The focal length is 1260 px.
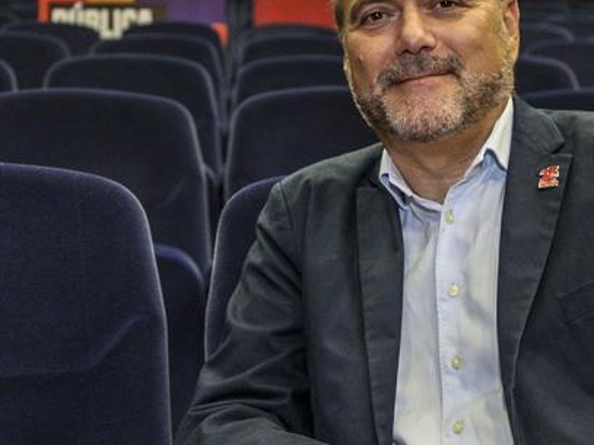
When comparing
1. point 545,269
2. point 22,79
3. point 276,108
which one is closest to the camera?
point 545,269

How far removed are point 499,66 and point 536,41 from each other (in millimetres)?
4851

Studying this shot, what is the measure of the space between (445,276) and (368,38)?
1.16ft

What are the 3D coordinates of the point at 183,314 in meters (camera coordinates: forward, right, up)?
(2.09, -0.19, -0.15)

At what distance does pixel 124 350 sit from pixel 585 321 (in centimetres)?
57

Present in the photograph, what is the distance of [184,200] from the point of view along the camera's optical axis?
3077mm

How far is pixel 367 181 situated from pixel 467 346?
11.2 inches

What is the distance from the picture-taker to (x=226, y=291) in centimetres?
186

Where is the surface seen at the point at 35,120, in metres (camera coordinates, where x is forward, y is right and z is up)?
(3.03, -0.64, 0.25)

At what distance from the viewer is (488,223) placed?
1663 mm

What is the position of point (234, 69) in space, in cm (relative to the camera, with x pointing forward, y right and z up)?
(677, -34, 83)

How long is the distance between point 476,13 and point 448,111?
0.15 m

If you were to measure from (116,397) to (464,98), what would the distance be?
60 cm

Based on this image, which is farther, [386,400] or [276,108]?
[276,108]

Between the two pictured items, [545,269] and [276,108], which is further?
[276,108]

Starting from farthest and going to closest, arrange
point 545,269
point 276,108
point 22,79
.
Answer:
point 22,79 → point 276,108 → point 545,269

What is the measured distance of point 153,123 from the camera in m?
3.11

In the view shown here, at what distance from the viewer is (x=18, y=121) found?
9.92 feet

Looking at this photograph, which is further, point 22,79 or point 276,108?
point 22,79

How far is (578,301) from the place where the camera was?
5.05ft

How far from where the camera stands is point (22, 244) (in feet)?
5.31

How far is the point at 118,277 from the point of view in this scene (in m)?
1.63

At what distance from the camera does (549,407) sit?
59.0 inches
